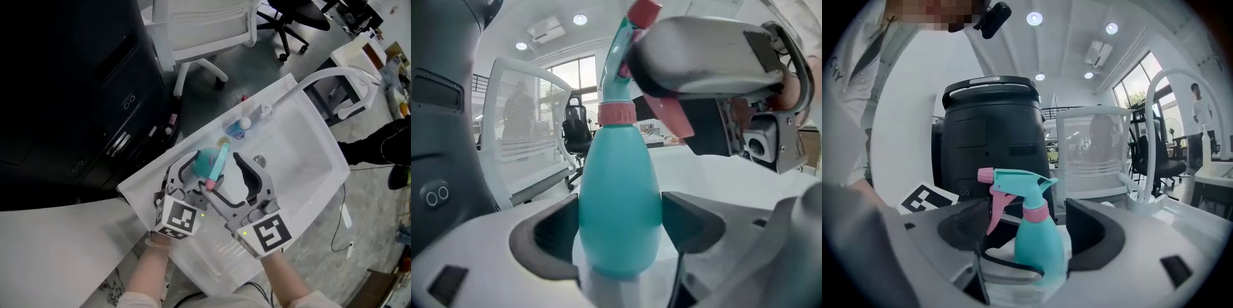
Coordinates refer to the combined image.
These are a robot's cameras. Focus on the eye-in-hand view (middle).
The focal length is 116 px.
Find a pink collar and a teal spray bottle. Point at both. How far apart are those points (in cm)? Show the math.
Pink collar: pixel (618, 114), depth ~ 9.5 cm
Teal spray bottle: pixel (621, 204), depth ~ 8.1 cm
Difference in the image plane ~ 7.0 cm
Depth difference = 9.5 - 8.1 = 1.4 cm
Straight-line distance = sqrt(difference in the image plane**2 + depth difference**2) = sqrt(7.0**2 + 1.4**2) = 7.1 cm
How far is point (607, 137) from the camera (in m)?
0.094
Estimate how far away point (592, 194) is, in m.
0.086
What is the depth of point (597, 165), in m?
0.090
